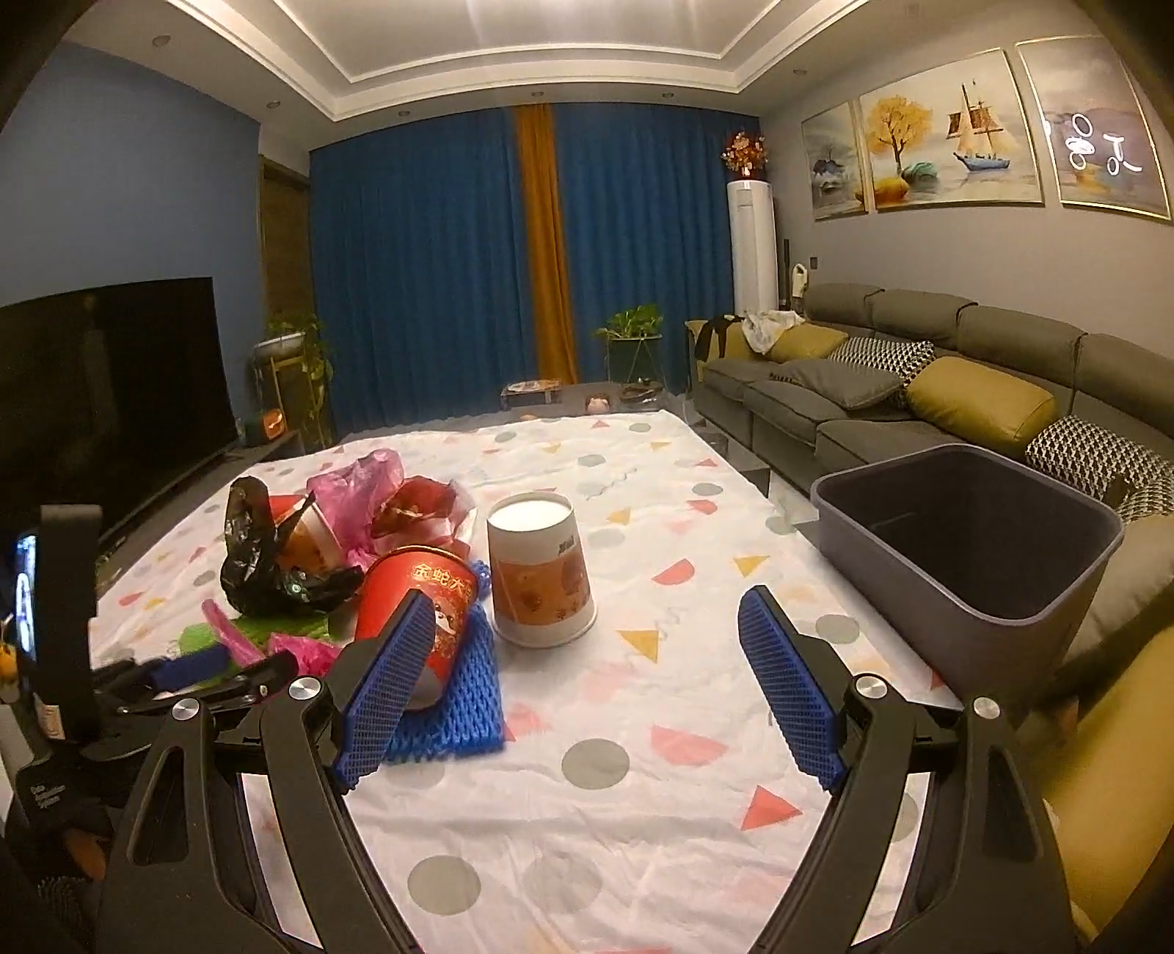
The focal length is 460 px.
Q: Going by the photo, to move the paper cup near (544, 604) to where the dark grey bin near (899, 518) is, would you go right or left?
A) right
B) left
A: A)
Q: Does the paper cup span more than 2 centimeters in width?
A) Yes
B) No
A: A)
